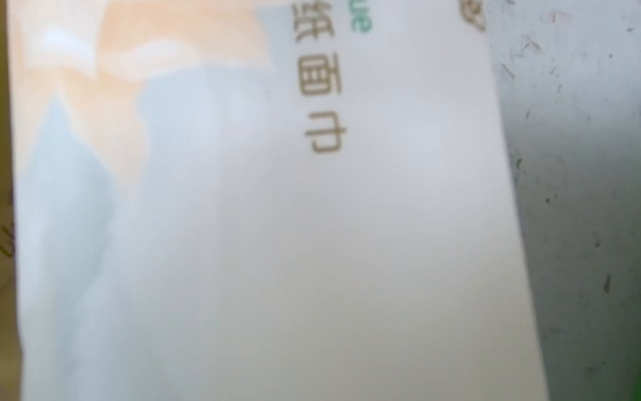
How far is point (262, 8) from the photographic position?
6.0 centimetres

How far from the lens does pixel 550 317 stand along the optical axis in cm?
14.1

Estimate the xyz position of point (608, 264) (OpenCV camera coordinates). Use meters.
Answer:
(0.097, 0.020, 0.143)

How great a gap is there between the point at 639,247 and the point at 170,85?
159 mm

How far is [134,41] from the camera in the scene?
0.058m

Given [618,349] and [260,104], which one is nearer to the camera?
[260,104]

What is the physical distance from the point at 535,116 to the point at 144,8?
14.1cm

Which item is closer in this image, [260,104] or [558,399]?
[260,104]

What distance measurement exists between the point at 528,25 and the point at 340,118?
5.25 inches

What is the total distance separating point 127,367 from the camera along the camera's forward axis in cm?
5.7

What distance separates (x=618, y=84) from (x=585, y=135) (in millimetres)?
22

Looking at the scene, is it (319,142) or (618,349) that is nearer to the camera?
(319,142)

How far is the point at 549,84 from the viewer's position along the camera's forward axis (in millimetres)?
152

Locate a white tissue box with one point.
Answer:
(263, 239)

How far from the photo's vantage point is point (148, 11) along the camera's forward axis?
59 millimetres

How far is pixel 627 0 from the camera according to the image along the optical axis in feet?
0.509

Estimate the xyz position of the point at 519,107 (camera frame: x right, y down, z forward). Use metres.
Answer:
(0.073, -0.032, 0.151)

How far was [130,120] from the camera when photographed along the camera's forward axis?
57 millimetres
